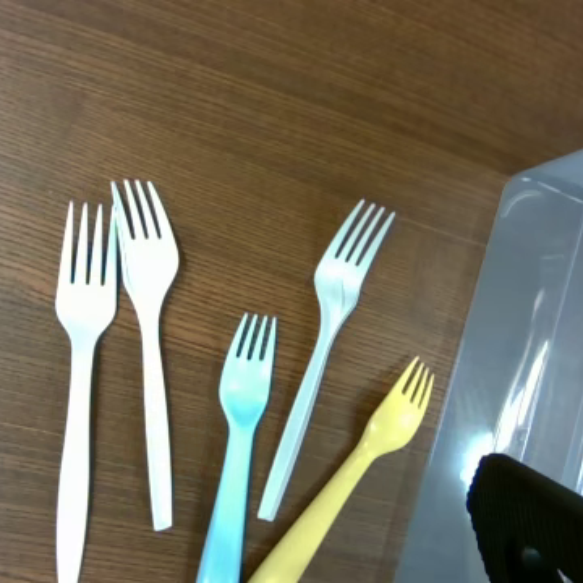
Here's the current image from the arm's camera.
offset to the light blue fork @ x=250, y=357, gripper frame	Right by 1.2 cm, down by 7.1 cm, forward by 15.0 cm
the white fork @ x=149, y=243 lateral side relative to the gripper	Left
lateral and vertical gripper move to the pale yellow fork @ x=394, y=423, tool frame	Right by 8.7 cm, down by 10.8 cm
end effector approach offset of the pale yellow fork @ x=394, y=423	14.4 cm
